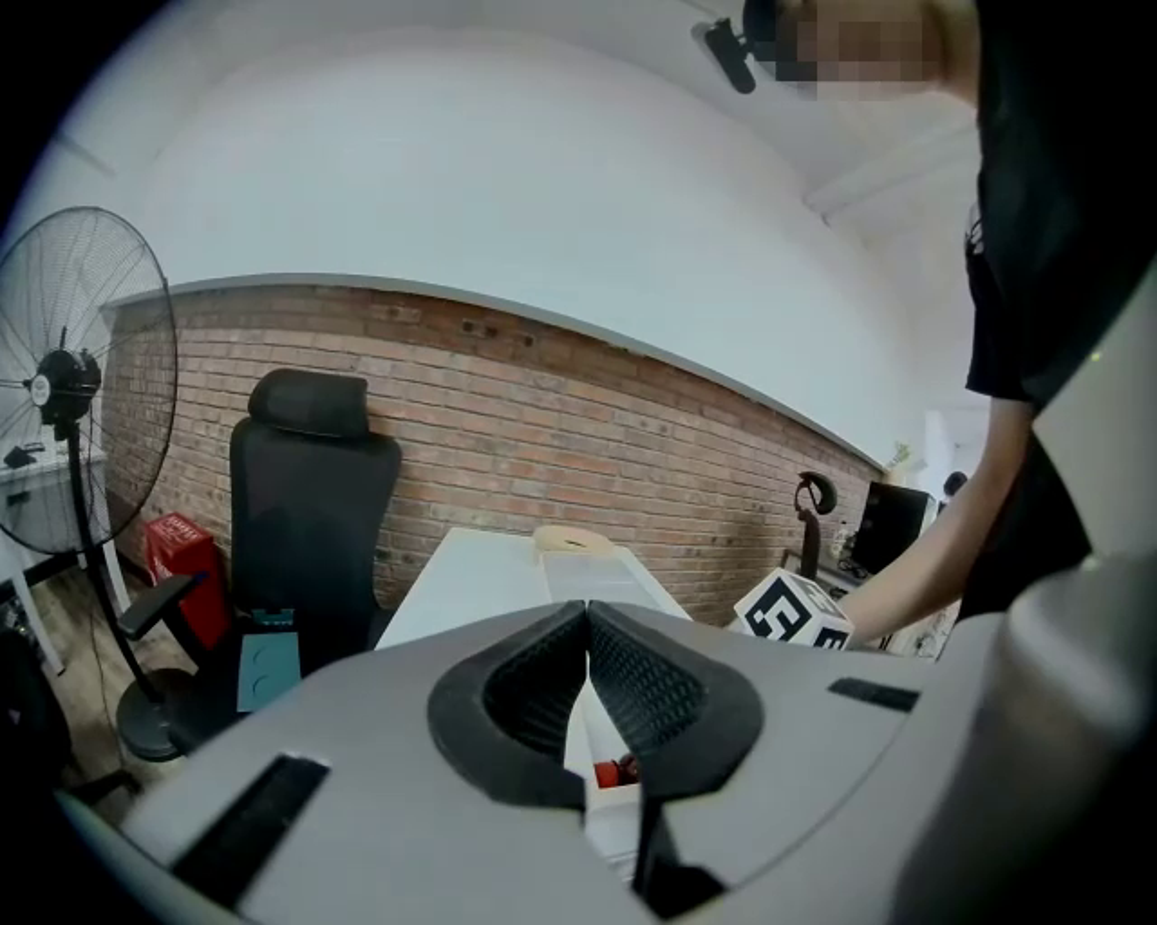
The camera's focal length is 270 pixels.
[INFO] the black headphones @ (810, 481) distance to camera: 0.884 m.
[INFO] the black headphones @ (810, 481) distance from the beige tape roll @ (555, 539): 0.991 m.
